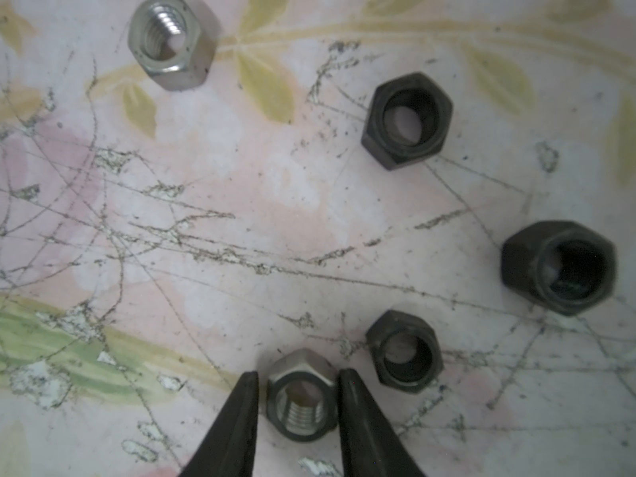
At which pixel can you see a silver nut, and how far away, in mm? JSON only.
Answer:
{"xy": [300, 406], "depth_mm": 93}

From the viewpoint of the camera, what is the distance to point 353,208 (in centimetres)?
9.6

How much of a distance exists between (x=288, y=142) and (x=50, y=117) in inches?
3.72

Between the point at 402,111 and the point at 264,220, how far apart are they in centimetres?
5.9

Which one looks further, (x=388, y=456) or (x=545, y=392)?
(x=545, y=392)

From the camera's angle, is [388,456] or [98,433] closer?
[388,456]

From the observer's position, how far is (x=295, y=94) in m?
0.10

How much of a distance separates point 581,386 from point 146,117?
0.18m

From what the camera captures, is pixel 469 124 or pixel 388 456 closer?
pixel 388 456

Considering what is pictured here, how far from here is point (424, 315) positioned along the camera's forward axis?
97 mm

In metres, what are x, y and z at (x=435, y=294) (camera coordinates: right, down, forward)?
(0.040, 0.018, 0.097)

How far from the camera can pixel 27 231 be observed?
0.10m

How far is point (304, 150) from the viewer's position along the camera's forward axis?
95mm

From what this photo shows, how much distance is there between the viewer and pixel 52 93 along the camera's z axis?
9.5 centimetres

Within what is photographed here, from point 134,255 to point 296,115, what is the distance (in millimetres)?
78

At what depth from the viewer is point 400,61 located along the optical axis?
0.09 m

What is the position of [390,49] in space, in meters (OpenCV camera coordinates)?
(0.025, -0.061, 0.094)

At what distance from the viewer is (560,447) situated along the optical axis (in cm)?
9.9
